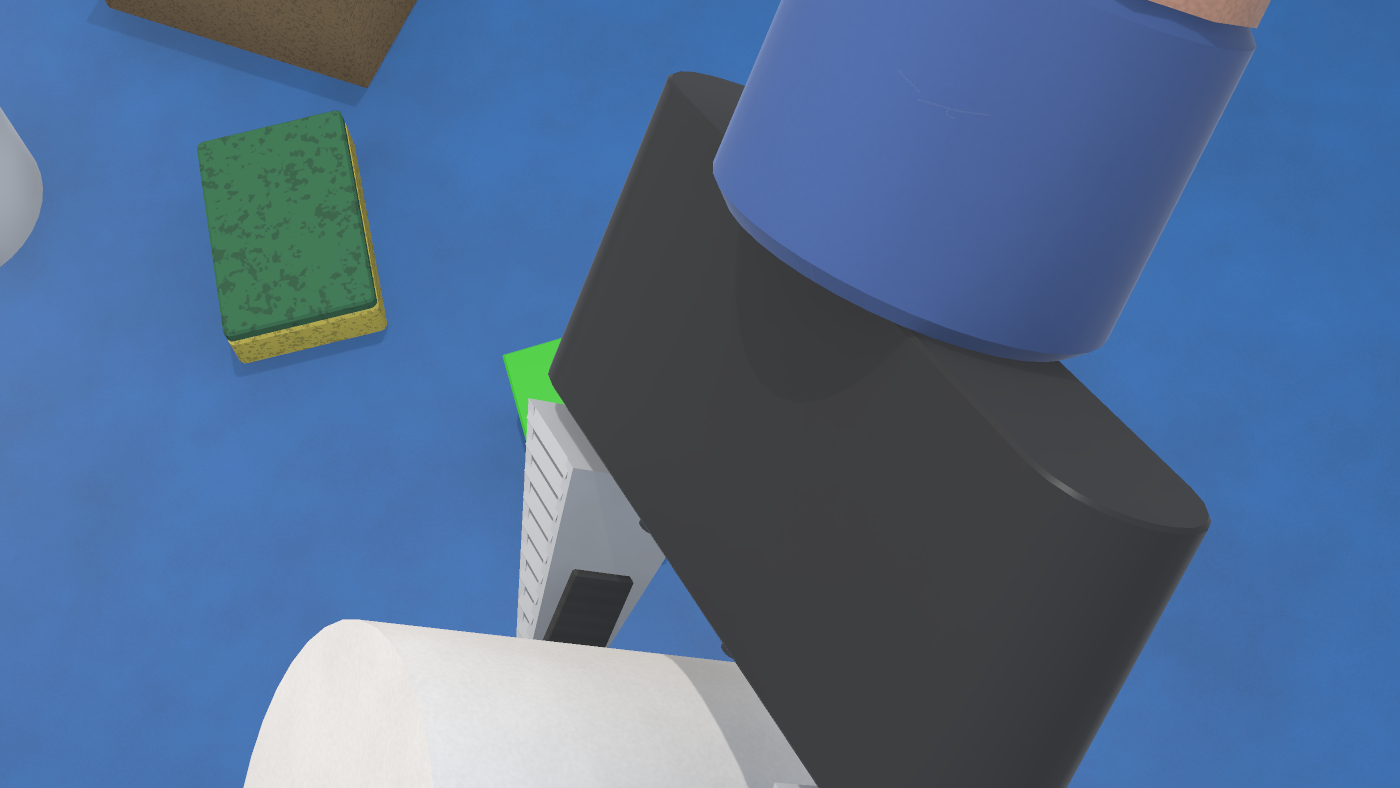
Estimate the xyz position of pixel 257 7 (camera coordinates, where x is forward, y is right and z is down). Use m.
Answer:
(0.873, -0.173, -0.151)

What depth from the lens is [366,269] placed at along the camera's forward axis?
829mm

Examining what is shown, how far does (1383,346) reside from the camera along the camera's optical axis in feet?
2.64

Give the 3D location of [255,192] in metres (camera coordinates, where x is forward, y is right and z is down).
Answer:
(0.849, -0.169, -0.077)

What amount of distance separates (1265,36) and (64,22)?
48.8cm

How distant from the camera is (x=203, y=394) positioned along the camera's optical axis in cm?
84.0

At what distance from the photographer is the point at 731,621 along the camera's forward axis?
0.33 m

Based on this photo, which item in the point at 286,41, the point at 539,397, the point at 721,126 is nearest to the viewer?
the point at 721,126

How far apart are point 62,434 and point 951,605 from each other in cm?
61.7

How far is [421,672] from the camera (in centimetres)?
33.1

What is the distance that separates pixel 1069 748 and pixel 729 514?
0.226 ft

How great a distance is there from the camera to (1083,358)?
0.81m

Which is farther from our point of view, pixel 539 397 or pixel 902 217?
pixel 539 397

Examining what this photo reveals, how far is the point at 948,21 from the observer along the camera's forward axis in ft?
0.94

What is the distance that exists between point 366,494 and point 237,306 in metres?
0.09

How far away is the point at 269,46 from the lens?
2.946 ft

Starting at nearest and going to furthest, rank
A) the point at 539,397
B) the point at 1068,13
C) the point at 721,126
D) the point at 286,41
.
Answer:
the point at 1068,13 → the point at 721,126 → the point at 539,397 → the point at 286,41

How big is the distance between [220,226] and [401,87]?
10.0 centimetres

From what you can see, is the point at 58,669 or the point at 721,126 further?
the point at 58,669

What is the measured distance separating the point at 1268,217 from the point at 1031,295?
56.3 cm

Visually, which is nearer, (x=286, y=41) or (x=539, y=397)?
(x=539, y=397)

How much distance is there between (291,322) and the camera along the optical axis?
32.43 inches

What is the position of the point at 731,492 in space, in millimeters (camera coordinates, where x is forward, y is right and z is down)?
(333, 5, 15)
